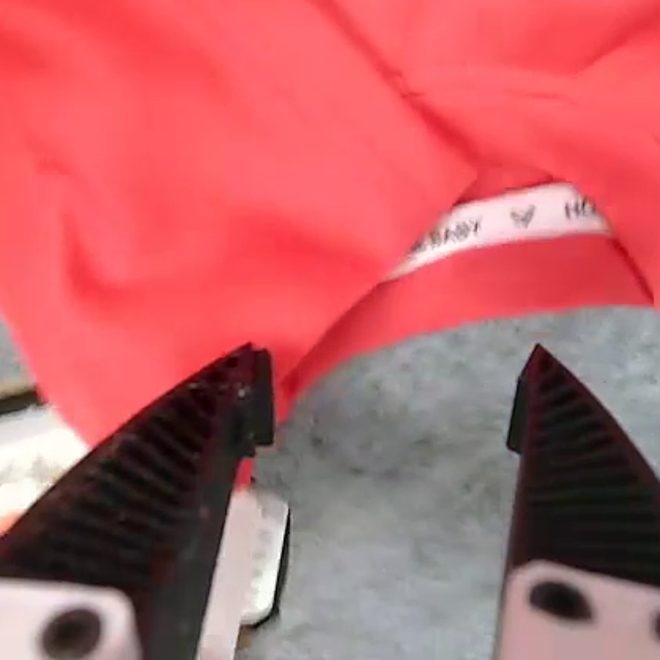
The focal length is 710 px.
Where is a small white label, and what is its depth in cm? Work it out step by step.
Pixel: (544, 211)
Endpoints: (416, 242), (593, 206)
Size in pixels = √((593 − 416)² + (242 − 206)²) = 181 px
Real size ≈ 3.9 cm
Depth = focal length × real size ÷ size in pixels = 710 × 3.9 ÷ 181 = 15.3 cm
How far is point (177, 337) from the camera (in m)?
0.181
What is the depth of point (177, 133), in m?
0.160
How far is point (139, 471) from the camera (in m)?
0.101
